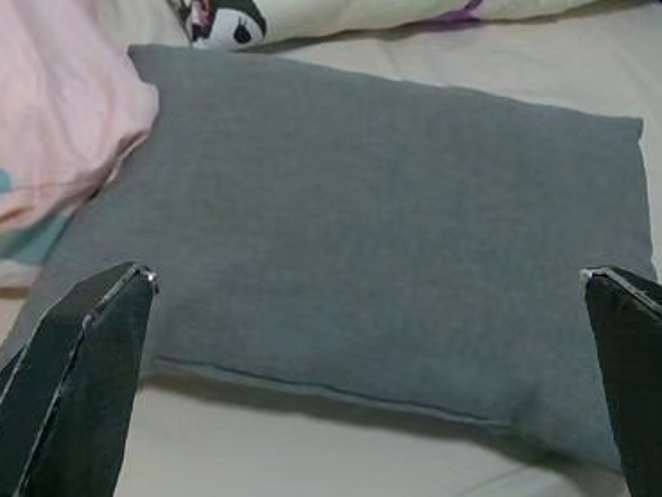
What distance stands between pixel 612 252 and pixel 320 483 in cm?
23.0

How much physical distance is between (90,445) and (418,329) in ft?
1.118

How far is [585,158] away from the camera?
49.4 centimetres

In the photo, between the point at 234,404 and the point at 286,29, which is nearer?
the point at 234,404

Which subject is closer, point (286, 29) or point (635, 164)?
point (635, 164)

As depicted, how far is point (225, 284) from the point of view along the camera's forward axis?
1.333 feet

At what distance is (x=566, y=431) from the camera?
430 mm

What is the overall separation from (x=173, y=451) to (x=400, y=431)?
0.142 metres

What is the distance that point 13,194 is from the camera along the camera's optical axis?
1.376 feet

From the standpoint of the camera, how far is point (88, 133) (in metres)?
0.435

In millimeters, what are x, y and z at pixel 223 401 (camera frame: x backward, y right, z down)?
(-464, -68, 95)

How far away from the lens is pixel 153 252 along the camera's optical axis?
412 mm

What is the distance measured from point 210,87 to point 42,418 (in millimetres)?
433

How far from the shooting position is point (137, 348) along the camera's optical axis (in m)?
0.108

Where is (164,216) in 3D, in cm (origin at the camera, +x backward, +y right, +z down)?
(-42.1, -9.7, -1.9)

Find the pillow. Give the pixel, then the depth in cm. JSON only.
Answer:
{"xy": [391, 232], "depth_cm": 43.0}

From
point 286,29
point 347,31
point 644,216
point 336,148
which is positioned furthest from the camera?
point 347,31

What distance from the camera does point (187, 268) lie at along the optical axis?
1.336 feet
